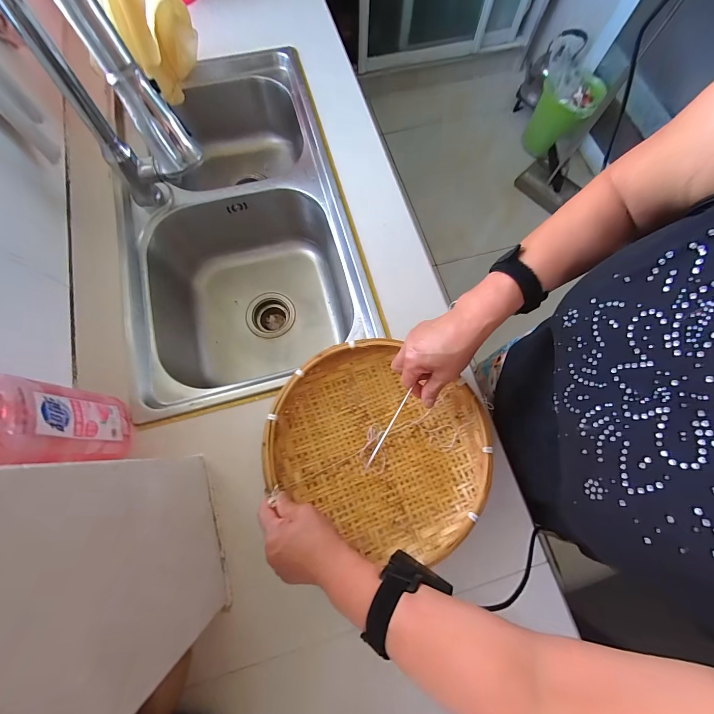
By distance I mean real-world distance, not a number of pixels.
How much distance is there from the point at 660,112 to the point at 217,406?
1.969 m

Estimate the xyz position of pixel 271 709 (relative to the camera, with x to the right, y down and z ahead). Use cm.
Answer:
(-11.3, 46.5, 42.1)

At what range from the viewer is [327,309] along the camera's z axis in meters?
0.746

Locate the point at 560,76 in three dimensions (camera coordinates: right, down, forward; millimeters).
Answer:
(863, -1189, 1353)

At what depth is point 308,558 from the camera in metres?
0.331

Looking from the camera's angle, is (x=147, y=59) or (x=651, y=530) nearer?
(x=651, y=530)

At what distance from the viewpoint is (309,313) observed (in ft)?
2.444

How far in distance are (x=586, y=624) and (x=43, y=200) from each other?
38.51 inches

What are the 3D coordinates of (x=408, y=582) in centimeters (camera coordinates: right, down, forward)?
(4.7, 20.8, 29.5)

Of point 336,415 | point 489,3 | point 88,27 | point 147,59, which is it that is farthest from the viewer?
point 489,3

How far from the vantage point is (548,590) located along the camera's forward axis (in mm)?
410

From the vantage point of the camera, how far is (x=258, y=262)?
754 mm

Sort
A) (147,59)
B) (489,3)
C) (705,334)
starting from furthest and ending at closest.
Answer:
(489,3) > (147,59) > (705,334)

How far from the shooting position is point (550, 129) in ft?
4.720

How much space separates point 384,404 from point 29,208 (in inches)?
25.04

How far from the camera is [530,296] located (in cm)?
35.3

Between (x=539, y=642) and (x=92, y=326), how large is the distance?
817 millimetres

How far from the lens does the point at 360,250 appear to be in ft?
1.886

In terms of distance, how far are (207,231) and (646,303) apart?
71.9cm

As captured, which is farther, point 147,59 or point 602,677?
point 147,59

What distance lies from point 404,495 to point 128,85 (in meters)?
0.525

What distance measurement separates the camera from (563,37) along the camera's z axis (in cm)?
132.6

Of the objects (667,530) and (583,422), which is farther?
(583,422)
